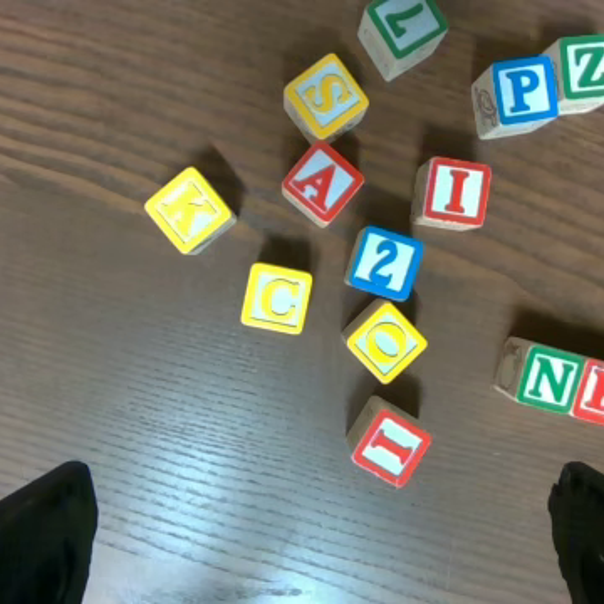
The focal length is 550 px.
Looking at this photo, which direction (right or left) should the gripper shift to line up with the blue-lettered cube at (388, 252)?

right

Looking at this photo, which direction (right or left) should the gripper shift to line up with the yellow block at (279, 286)?

left

